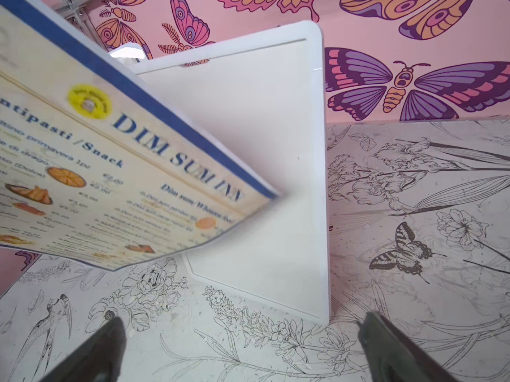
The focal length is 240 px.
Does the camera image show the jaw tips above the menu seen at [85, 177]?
no
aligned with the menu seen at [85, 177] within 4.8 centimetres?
no
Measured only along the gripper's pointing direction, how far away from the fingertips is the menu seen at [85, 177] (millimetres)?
95
